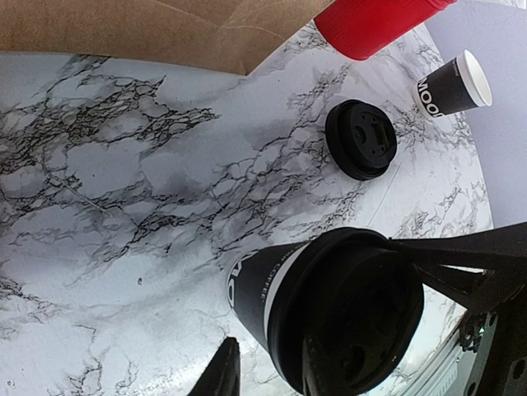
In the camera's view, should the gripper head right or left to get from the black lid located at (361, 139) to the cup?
right
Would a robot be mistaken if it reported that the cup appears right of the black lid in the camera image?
no
